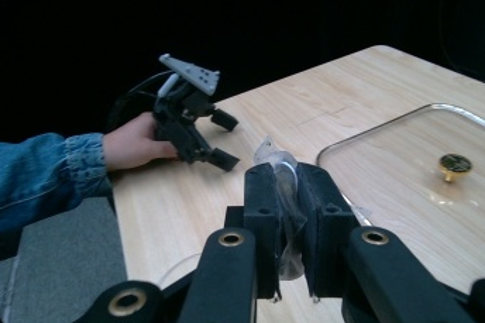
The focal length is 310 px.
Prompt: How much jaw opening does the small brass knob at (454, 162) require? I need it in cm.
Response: 3.3 cm

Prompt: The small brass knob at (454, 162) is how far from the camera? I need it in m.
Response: 0.344 m

